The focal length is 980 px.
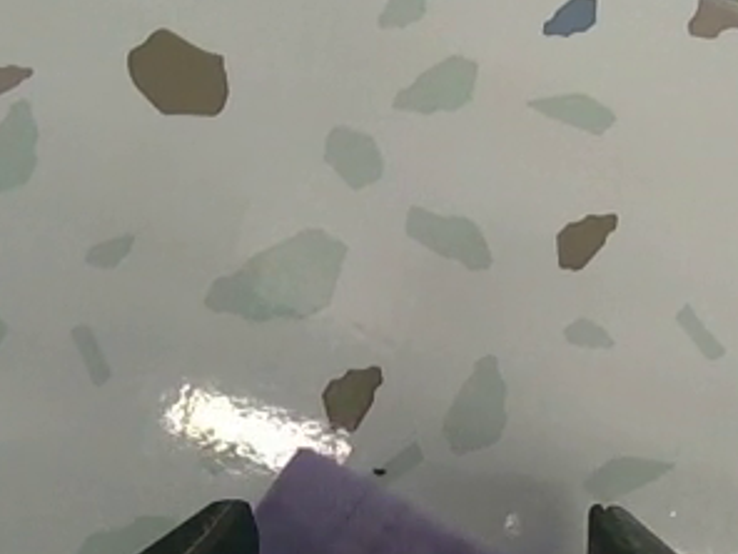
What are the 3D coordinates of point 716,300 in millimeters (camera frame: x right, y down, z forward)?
(60, 4, 164)

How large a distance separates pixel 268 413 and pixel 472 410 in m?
0.035

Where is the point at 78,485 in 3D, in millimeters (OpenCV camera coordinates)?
(-49, 35, 166)

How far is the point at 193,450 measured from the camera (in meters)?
0.166

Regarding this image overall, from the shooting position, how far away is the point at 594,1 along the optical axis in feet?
0.579

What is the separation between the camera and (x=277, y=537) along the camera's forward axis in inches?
6.37

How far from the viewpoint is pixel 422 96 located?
175 millimetres

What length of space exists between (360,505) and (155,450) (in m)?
0.036

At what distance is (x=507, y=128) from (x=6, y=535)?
11.0cm

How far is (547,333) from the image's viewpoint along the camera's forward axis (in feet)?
0.543

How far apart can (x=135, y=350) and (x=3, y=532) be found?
0.122 feet

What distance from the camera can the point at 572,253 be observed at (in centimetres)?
16.8

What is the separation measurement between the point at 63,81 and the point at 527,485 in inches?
4.24

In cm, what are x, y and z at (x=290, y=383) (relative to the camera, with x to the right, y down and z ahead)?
(-1.3, 1.8, 16.7)

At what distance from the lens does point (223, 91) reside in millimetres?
178

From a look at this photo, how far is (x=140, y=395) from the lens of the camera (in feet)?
0.553

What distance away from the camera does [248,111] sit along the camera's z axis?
0.177 m

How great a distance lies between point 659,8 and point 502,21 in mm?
29
